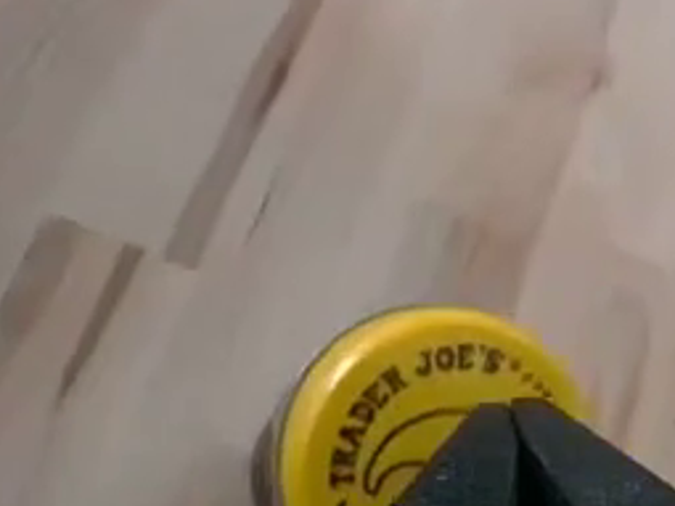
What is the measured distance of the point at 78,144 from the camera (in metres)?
0.250

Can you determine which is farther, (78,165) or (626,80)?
(626,80)

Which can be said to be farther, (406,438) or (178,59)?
(178,59)

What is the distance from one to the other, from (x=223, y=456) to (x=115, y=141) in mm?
94

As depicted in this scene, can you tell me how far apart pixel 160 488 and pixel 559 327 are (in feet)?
0.401

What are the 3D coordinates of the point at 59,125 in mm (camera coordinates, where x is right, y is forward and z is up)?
(-77, 251, 35)

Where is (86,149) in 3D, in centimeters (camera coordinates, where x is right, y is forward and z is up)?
(-7.0, 25.0, 2.9)

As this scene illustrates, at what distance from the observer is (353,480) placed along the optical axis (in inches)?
4.81

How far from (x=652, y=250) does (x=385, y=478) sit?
173mm

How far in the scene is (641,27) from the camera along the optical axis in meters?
0.287

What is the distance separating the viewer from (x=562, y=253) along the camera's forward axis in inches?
10.22

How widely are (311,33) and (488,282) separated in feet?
0.309

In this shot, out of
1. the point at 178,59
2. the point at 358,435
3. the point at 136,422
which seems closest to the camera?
the point at 358,435

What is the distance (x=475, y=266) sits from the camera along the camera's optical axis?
10.03 inches

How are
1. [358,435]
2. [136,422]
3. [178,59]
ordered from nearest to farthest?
[358,435]
[136,422]
[178,59]

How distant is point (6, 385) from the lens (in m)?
0.229

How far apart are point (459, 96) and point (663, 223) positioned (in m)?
0.077

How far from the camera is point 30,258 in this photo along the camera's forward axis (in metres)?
0.239

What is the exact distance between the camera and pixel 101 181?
0.813ft

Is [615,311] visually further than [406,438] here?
Yes

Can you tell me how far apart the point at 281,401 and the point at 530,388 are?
0.119m

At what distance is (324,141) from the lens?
26.0cm

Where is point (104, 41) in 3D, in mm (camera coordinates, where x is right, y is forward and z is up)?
(-67, 260, 61)
